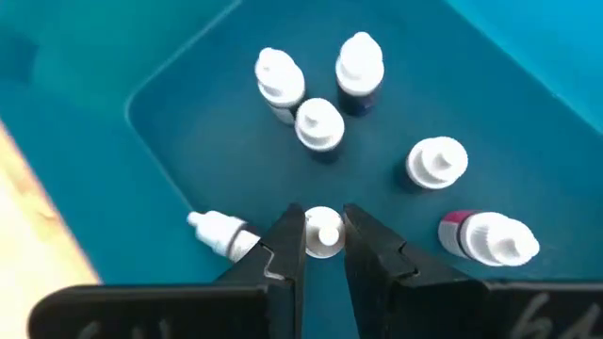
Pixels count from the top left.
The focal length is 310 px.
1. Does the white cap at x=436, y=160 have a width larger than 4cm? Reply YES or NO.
NO
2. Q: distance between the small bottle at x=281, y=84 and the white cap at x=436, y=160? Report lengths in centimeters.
Roughly 6.1cm
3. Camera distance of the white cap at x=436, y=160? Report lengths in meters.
Roughly 0.101m
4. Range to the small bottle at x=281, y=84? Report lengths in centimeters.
Roughly 11.4cm
